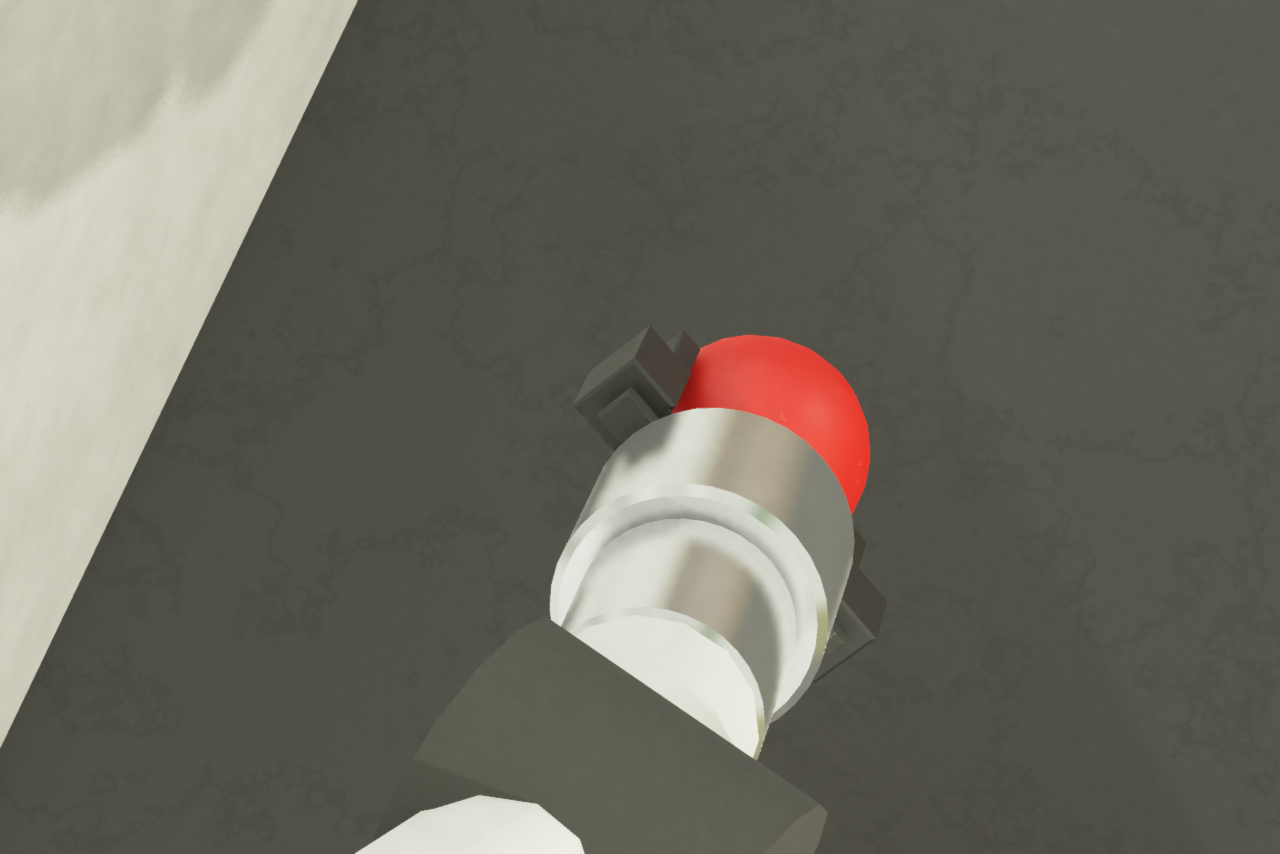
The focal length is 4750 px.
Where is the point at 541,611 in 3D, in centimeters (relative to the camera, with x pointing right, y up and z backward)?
(-3.5, -6.5, -167.8)

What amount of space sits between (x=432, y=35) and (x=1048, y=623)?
0.322 metres

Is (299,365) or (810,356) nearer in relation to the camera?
(810,356)

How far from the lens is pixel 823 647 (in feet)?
4.079

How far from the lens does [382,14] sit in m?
1.771

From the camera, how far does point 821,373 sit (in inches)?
52.91

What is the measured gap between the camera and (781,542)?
123.3cm

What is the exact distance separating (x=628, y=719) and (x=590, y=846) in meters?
0.033

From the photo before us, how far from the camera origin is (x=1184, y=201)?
1736 mm

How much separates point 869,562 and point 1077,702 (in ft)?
0.292

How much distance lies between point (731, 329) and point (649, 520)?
487 mm

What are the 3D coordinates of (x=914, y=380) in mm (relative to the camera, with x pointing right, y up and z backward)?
(99, 17, -1710)

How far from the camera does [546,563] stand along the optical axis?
1.685 m

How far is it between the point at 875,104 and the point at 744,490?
53.7cm

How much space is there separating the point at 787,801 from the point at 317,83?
2.340 ft

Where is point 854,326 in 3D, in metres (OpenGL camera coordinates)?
(0.078, 0.036, -1.719)

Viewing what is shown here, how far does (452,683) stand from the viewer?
1.668m

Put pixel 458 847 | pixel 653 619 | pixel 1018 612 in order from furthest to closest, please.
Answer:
pixel 1018 612, pixel 653 619, pixel 458 847

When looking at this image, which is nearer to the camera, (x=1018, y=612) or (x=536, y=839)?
(x=536, y=839)

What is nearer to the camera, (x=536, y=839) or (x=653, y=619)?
(x=536, y=839)

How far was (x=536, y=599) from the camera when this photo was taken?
1.680 metres

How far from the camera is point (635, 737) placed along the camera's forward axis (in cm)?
109.5

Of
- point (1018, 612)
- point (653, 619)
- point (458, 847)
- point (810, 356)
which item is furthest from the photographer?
point (1018, 612)
